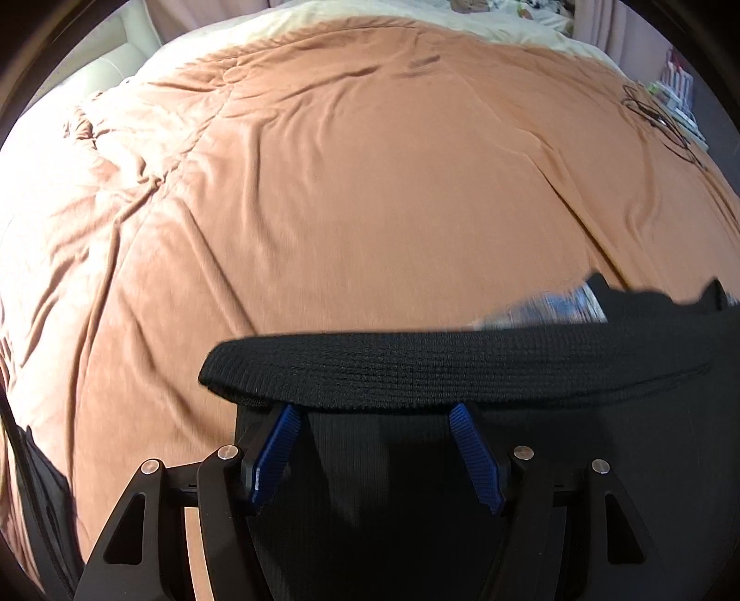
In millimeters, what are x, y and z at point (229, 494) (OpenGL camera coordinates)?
(-36, -45, -55)

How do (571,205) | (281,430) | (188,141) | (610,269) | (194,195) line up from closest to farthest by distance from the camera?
(281,430) → (610,269) → (571,205) → (194,195) → (188,141)

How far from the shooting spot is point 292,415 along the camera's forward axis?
0.327 ft

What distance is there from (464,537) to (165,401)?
0.550 ft

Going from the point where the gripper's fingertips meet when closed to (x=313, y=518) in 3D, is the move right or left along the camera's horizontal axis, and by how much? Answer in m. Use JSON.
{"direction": "left", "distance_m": 0.024}

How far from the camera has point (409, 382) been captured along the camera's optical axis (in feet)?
0.340

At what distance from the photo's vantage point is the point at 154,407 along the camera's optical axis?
0.413 ft

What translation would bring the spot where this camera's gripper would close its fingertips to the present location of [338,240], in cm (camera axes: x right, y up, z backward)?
(-2.0, 7.9, -3.4)

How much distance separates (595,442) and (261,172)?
0.982ft

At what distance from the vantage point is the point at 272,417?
91mm

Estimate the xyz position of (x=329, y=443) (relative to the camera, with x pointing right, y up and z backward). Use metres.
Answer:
(-0.017, -0.051, -0.105)

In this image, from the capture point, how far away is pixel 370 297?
145 mm

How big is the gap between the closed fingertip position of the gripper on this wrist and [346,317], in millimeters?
38

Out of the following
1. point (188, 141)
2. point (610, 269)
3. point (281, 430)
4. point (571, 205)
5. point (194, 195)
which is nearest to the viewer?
point (281, 430)

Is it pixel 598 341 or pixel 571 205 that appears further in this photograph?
pixel 571 205

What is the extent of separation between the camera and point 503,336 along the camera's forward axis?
0.106 meters

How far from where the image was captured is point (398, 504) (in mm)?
94

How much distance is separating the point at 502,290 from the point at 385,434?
0.093 metres

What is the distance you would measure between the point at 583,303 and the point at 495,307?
0.177 ft

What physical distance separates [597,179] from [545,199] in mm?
87

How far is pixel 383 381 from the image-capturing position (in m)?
0.104

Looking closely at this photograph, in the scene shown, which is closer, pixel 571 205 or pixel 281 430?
pixel 281 430

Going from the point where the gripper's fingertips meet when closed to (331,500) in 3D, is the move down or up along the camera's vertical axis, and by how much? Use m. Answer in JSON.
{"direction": "down", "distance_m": 0.040}

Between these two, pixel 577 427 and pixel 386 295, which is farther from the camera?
pixel 386 295

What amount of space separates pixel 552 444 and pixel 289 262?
0.551 ft

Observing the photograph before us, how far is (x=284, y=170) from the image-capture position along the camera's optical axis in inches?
8.20

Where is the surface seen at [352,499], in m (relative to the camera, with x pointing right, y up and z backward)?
(-0.008, -0.073, -0.096)
